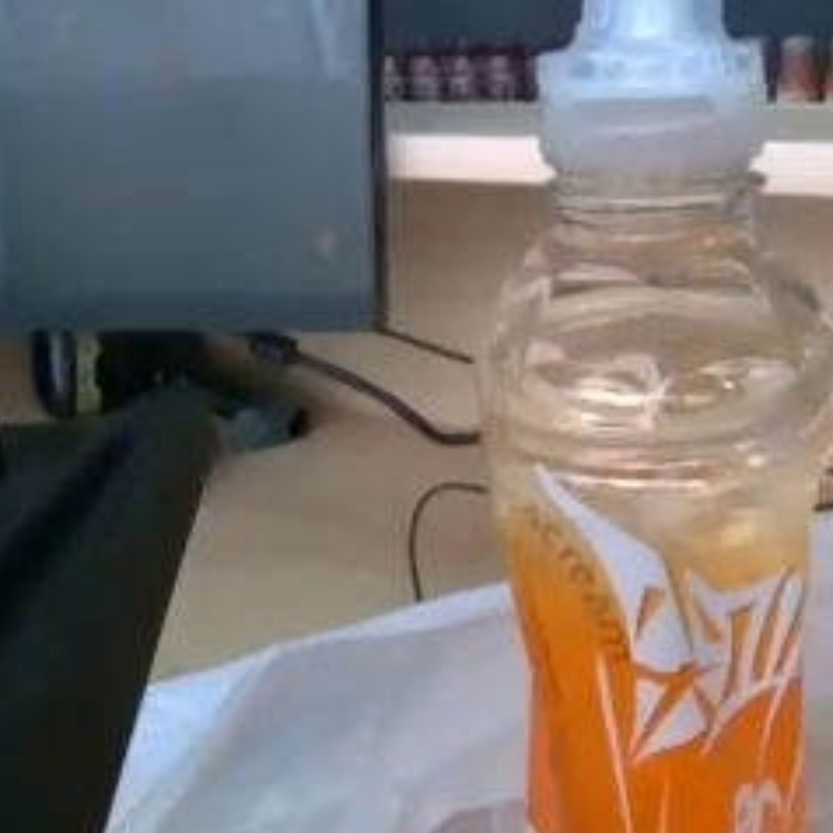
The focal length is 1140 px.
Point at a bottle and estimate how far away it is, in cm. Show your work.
Position in the image: (656, 369)
Opposite edges: (495, 500), (813, 500)
Span in the image = 813 - 495 = 318 px
Real span ~ 5.7 cm
Depth = focal length * real span / span in the image = 1140 * 5.7 / 318 = 20.4 cm
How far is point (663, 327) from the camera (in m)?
0.19
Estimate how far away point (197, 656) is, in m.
0.44
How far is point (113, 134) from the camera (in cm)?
46.5
